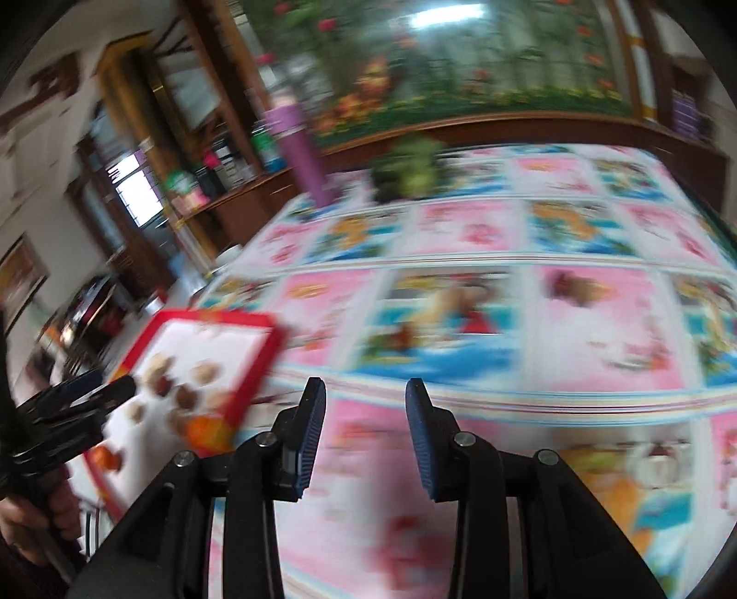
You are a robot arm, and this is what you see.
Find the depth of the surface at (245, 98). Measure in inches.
47 inches

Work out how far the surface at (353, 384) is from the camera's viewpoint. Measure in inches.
8 inches

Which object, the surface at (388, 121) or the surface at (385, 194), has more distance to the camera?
The surface at (388, 121)

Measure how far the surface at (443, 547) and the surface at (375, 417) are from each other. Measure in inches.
4 inches

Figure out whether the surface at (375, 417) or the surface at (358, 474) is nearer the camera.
The surface at (358, 474)

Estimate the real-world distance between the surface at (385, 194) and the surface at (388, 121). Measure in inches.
38 inches

